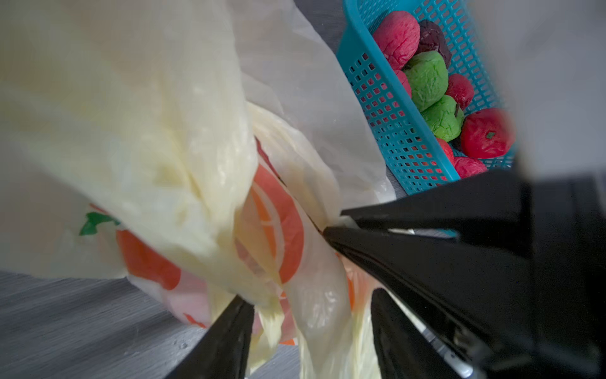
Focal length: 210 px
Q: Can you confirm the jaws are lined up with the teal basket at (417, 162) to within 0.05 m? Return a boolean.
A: False
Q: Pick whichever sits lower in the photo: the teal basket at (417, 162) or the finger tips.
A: The finger tips.
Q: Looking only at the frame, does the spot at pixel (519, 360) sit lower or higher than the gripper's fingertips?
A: Lower.
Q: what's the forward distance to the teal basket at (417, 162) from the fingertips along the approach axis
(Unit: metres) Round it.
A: 0.17 m.
